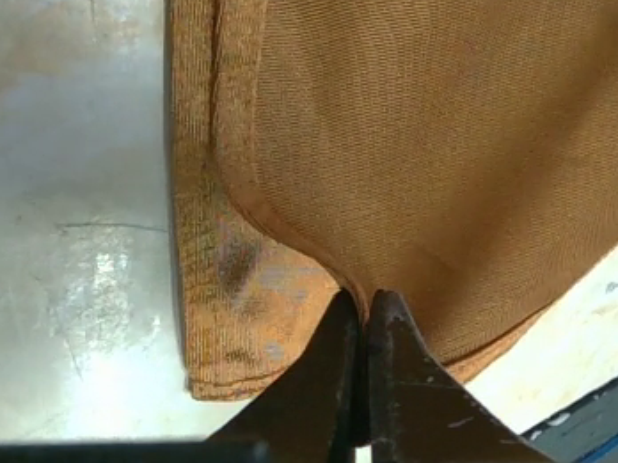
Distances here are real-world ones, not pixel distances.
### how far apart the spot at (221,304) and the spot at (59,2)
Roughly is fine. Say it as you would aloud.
Seven centimetres.

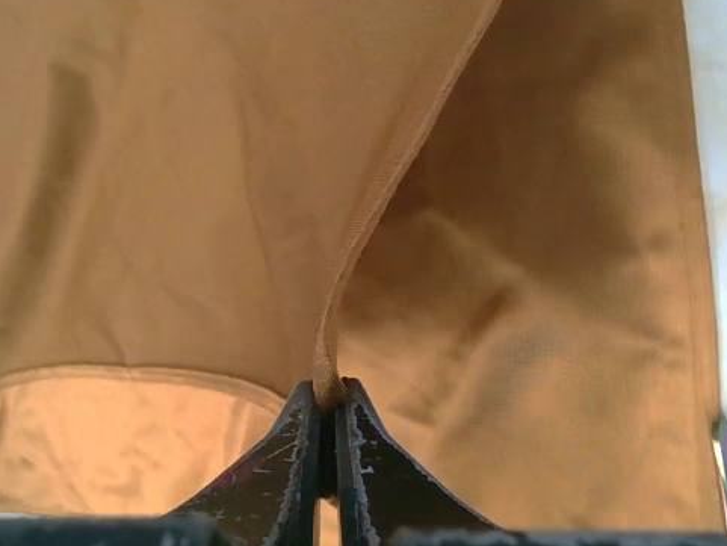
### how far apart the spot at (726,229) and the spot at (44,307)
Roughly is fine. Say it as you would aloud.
Thirty centimetres.

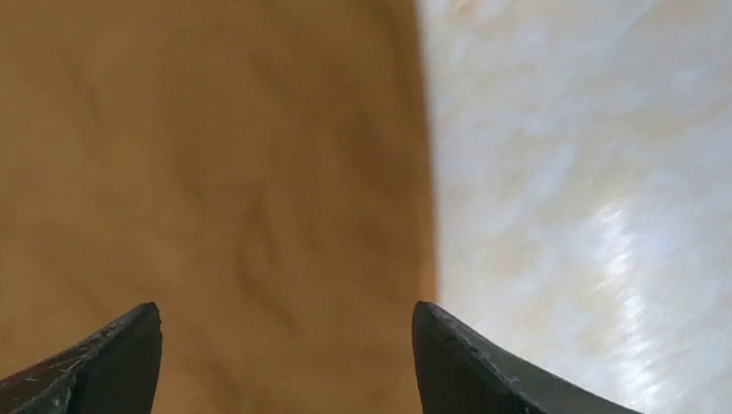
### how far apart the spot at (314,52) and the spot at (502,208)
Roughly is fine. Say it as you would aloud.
Eleven centimetres.

